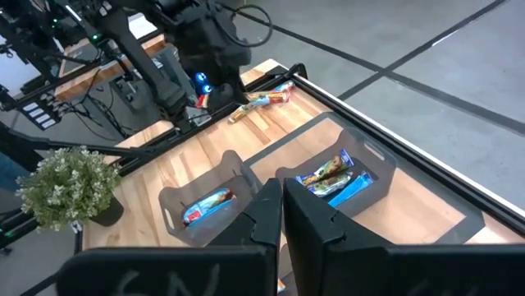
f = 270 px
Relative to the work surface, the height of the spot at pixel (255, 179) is 0.0 centimetres.
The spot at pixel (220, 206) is 3.4 centimetres above the work surface.
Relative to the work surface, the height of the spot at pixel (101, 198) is 12.0 centimetres.
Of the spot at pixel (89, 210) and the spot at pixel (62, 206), the spot at pixel (89, 210) is lower.
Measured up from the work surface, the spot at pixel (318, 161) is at 4.0 centimetres.
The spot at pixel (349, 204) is 2.3 centimetres above the work surface.
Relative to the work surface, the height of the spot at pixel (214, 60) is 28.0 centimetres.
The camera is 48.8 centimetres above the work surface.
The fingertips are 39.7 centimetres off the work surface.
